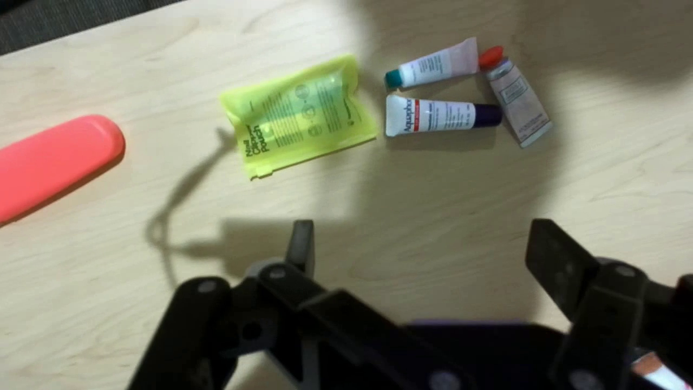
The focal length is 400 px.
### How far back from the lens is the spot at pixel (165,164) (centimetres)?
Approximately 28.9 centimetres.

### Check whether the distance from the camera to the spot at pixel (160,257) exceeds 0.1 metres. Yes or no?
Yes.

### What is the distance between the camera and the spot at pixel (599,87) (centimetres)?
Approximately 30.1 centimetres.

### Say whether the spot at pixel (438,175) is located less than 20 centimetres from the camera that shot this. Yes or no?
No.

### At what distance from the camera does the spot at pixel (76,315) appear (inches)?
About 12.5 inches from the camera.

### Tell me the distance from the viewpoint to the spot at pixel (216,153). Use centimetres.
I'd say 28.9 centimetres.

